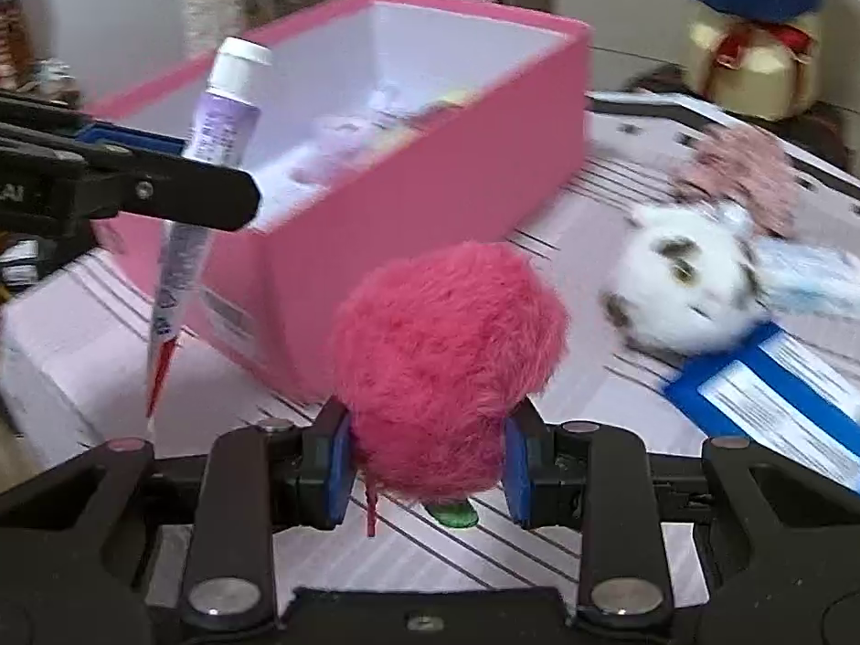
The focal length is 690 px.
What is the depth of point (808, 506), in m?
0.07
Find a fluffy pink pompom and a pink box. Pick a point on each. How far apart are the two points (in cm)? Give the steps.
Fluffy pink pompom: pixel (440, 341), depth ≈ 12.1 cm
Pink box: pixel (486, 163), depth ≈ 38.1 cm
Difference in the image plane ≈ 7.1 cm
Depth difference = 38.1 - 12.1 = 26.0 cm
Total distance = sqrt(difference in the image plane^2 + depth difference^2) = sqrt(7.1^2 + 26.0^2) = 27.0 cm
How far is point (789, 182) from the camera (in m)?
0.38
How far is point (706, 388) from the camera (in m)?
0.31
